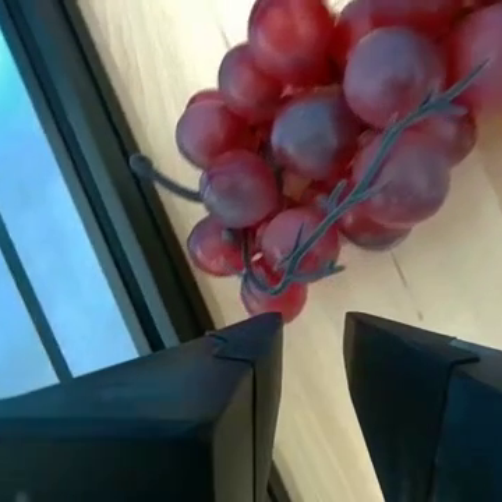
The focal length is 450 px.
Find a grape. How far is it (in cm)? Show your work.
Pixel: (396, 67)
Endpoints: (360, 42), (418, 104)
Span in pixels = √((418 - 360)² + (104 - 42)²) = 85 px
Real span ≈ 1.6 cm
Distance from the camera = focal length · real span / span in pixels = 450 · 1.6 / 85 = 8.5 cm
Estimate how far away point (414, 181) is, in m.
0.089
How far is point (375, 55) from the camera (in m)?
0.085
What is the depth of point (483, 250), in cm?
11.9
